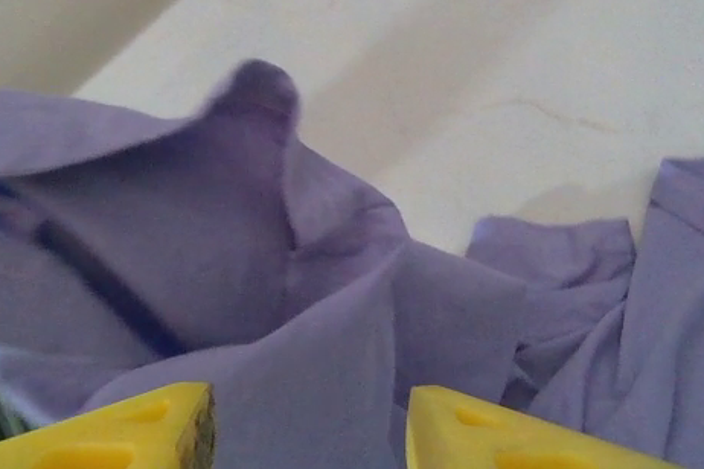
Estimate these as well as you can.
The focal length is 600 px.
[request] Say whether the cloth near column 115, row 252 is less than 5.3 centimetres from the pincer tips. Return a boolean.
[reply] false
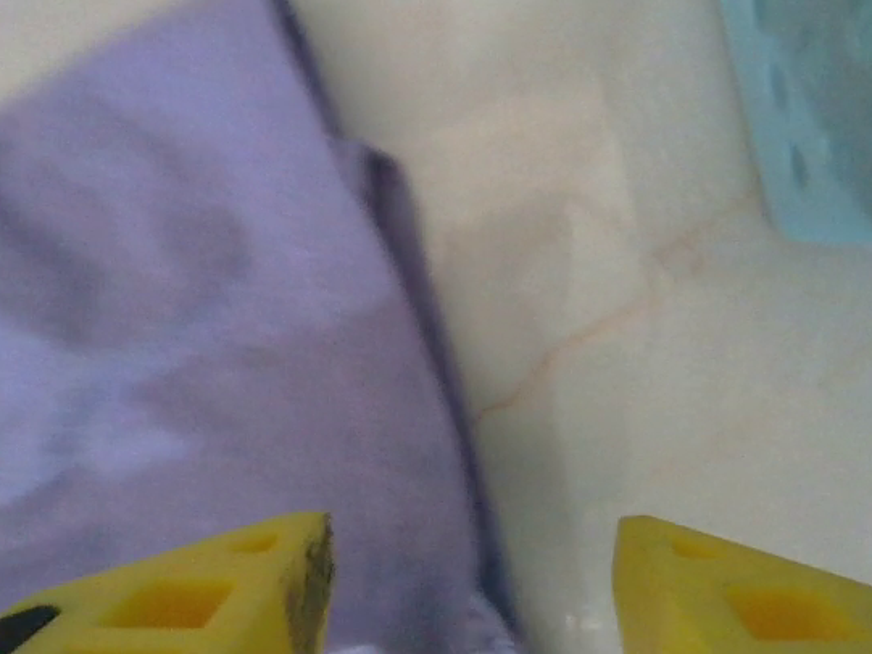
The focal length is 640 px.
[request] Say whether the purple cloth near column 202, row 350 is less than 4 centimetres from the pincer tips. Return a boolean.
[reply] false
